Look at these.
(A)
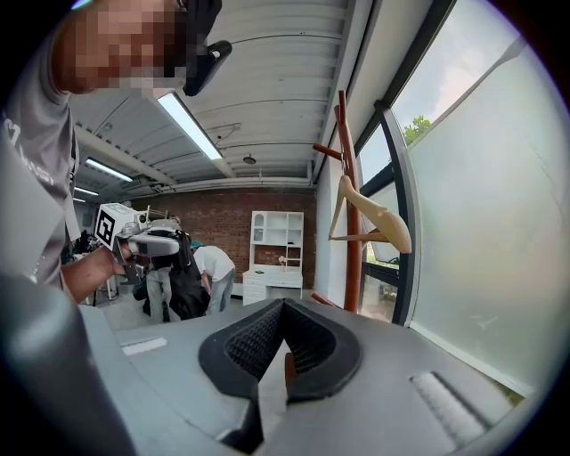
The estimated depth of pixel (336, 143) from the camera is 1.54 metres.
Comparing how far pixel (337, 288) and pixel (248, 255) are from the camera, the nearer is pixel (337, 288).
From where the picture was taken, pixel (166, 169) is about 2.49 metres away.
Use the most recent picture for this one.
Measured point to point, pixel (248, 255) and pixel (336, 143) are 2.55 metres apart.
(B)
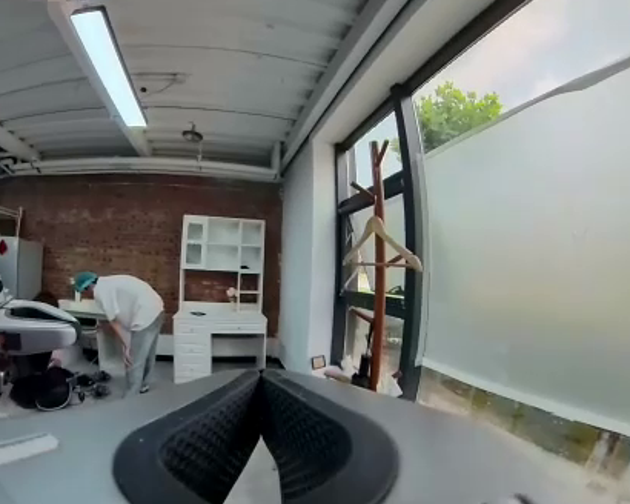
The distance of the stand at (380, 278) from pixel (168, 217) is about 2.83 metres.
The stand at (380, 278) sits 0.73 metres from the camera.
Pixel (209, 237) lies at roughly 2.59 metres from the camera.
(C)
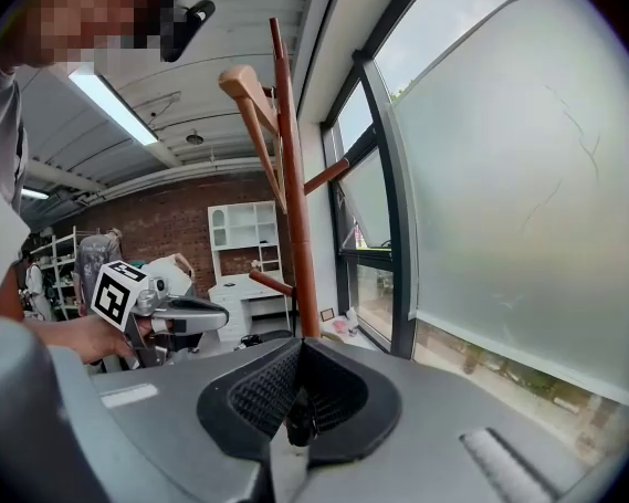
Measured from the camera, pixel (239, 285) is 2.11 metres away.
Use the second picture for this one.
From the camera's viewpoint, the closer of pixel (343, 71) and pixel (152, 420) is pixel (152, 420).
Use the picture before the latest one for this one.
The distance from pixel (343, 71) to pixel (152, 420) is 1.99 metres.
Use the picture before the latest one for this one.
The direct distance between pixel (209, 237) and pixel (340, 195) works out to 1.58 metres.
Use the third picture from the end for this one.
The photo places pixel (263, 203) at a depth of 2.87 metres.
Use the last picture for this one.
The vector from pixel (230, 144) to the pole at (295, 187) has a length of 2.78 metres.
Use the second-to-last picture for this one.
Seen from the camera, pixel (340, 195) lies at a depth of 2.29 metres.
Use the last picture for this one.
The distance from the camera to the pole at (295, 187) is 0.26 metres.
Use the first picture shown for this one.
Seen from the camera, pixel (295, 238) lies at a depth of 2.57 metres.
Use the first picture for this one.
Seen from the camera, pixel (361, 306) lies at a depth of 1.50 metres.
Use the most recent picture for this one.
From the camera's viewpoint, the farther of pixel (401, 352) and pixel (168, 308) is pixel (401, 352).
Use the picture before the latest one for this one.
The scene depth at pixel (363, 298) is 1.87 metres.
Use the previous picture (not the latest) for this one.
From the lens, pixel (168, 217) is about 2.58 metres away.
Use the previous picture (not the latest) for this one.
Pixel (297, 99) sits 2.01 metres from the camera.
